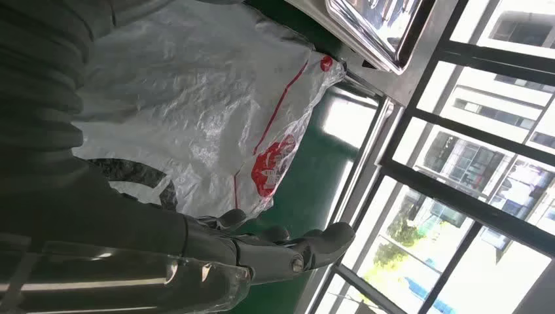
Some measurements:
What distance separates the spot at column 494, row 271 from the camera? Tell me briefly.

Along the camera's viewing axis, the spot at column 494, row 271 is 88.9 inches out.

